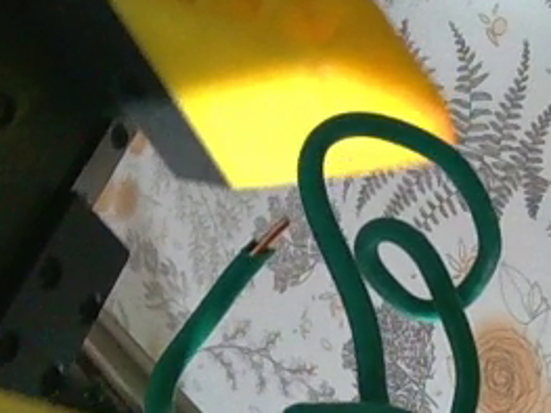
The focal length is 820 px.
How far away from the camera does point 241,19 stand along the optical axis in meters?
0.14

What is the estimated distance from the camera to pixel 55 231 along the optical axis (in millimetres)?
168

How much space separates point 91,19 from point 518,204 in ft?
0.66

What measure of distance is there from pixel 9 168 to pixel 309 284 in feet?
0.84

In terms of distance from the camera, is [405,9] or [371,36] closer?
[371,36]

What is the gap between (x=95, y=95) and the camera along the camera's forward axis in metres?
0.17

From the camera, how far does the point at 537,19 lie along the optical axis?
309 millimetres

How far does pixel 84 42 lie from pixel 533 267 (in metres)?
0.20

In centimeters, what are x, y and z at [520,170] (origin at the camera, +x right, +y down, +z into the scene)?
(9.5, -1.4, 30.8)

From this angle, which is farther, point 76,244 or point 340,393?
point 340,393

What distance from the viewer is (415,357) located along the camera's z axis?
1.116 ft

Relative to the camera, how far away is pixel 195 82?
0.16m

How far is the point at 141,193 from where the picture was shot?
54.5cm

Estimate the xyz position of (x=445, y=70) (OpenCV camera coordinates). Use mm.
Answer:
(73, -59, 345)

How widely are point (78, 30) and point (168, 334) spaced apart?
358 millimetres

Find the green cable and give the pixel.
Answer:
(380, 126)

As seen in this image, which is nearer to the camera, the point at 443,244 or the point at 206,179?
the point at 206,179

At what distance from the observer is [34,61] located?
16.0 centimetres
